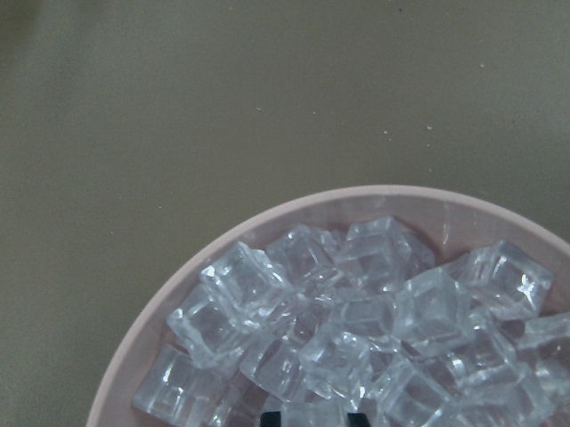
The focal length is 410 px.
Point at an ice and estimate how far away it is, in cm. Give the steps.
Pixel: (508, 282)
Opposite edges: (474, 251), (540, 309)
Span in pixels = √((540 - 474)² + (309 - 251)²) = 88 px
Real span ≈ 3.2 cm
Depth = focal length · real span / span in pixels = 410 · 3.2 / 88 = 14.9 cm
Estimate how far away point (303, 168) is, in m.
0.24
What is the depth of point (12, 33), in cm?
25.0
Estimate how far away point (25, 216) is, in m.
0.24
